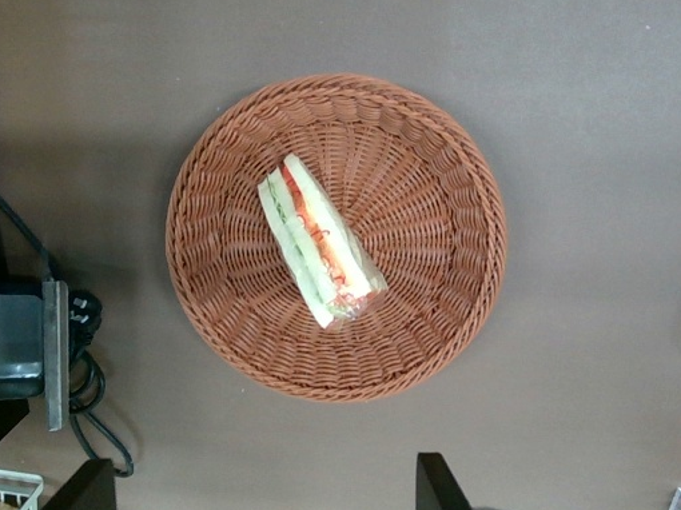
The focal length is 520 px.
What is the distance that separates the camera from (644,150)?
1.532ft

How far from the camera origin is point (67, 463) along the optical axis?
0.595m

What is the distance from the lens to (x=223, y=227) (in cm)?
49.1

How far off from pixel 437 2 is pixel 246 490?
547 mm

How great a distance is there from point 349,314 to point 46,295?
27.1cm

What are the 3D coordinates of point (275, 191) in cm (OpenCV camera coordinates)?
(-5.6, -5.4, 44.9)

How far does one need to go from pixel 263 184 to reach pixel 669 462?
0.535 metres

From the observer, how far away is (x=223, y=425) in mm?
570

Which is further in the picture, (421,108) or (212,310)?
(212,310)

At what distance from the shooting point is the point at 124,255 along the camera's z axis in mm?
514

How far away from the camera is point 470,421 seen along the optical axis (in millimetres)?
558

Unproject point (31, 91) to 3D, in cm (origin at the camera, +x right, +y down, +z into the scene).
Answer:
(-27.9, -14.8, 47.1)

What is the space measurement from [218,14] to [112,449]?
0.477m

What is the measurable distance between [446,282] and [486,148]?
0.127 meters

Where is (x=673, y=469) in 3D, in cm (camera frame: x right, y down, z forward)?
(37.3, 24.0, 56.8)

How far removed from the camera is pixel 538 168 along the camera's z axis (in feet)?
1.558

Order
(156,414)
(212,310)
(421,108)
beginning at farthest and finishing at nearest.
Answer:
1. (156,414)
2. (212,310)
3. (421,108)

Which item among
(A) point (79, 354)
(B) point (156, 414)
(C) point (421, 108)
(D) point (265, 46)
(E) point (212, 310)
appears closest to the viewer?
(C) point (421, 108)

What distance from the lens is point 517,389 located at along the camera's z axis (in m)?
0.544

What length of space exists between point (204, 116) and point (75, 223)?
170mm

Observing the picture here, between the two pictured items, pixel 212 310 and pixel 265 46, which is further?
pixel 212 310

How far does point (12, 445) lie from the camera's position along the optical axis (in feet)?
1.938

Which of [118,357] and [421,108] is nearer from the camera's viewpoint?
[421,108]
